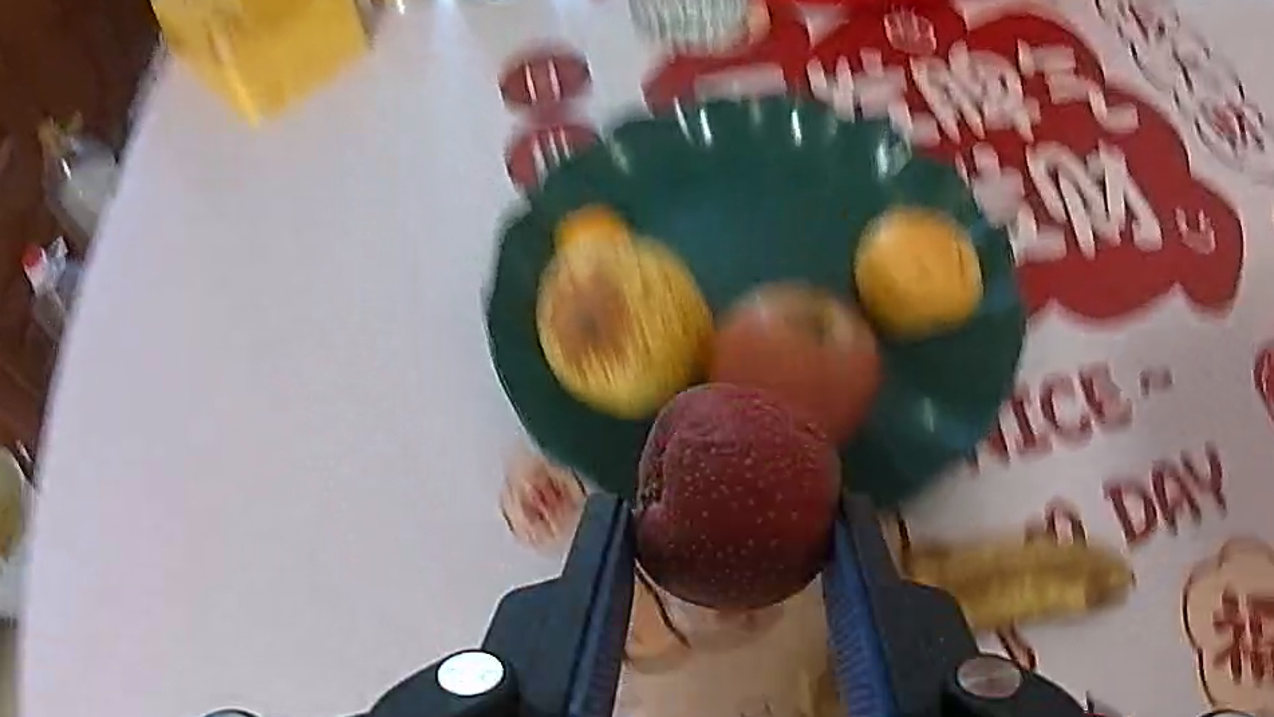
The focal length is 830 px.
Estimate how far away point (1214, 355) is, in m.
0.37
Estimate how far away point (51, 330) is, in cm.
107.8
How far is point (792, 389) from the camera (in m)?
0.30
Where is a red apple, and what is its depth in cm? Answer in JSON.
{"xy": [737, 484], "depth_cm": 11.0}
